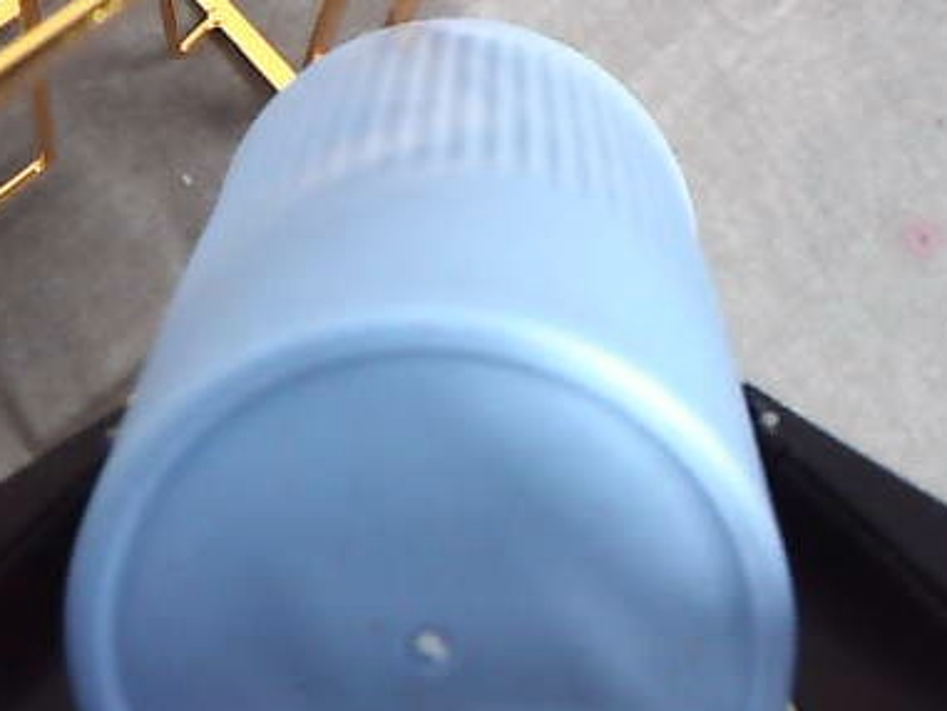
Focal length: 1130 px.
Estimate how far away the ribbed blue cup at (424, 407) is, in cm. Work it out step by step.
Actual span ~ 4.9 cm
Edges: (132, 407), (744, 407)
Apparent span = 744 - 132 = 612 px
Depth = focal length * actual span / apparent span = 1130 * 4.9 / 612 = 9.0 cm
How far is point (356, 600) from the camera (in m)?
0.085
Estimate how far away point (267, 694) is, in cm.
8.7
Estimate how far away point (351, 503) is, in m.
0.083
